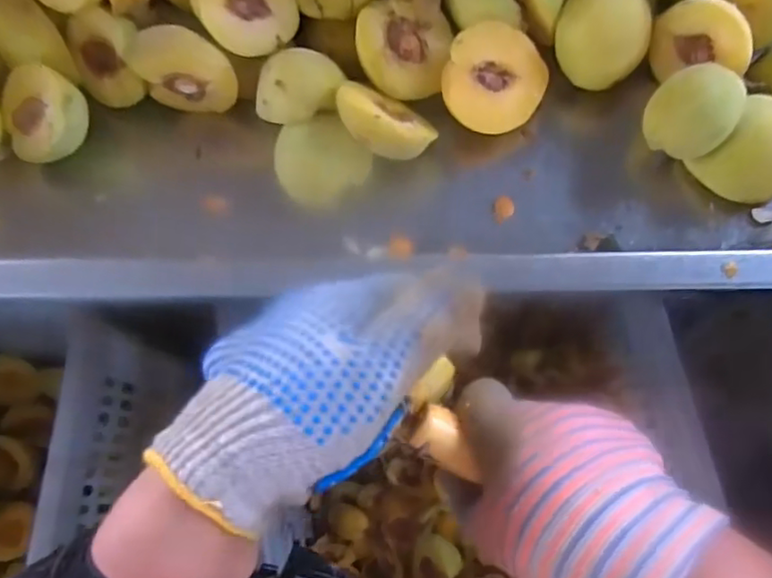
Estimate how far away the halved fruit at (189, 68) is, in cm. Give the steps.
Edge pixels: (129, 67), (233, 67)
Actual size ≈ 6.4 cm
Size in the image = 233 − 129 = 104 px
Focal length ≈ 610 px
Distance from the camera = focal length × actual size / size in the image = 610 × 6.4 / 104 = 37.5 cm
